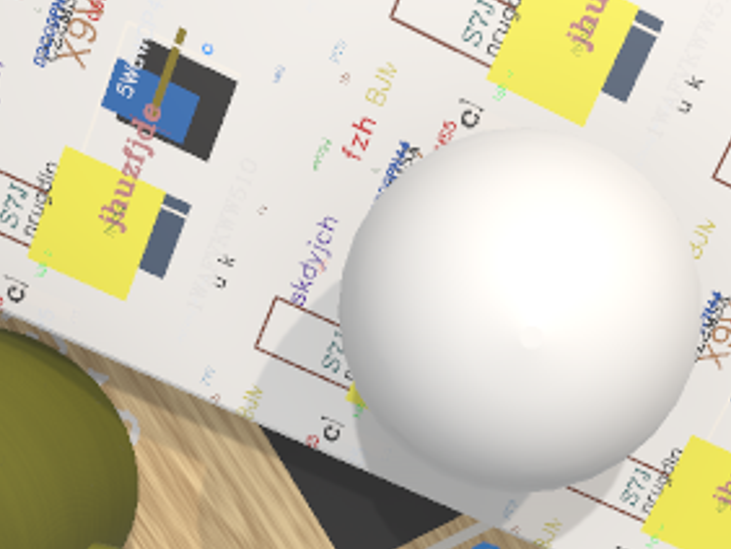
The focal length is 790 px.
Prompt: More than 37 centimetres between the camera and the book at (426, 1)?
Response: no

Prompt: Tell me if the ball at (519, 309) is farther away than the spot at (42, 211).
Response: no

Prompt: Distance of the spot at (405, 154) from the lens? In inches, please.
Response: 6 inches

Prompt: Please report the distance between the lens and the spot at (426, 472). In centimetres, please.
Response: 16 centimetres

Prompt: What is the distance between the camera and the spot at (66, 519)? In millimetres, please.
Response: 154 millimetres

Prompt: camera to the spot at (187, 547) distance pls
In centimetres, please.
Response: 19 centimetres

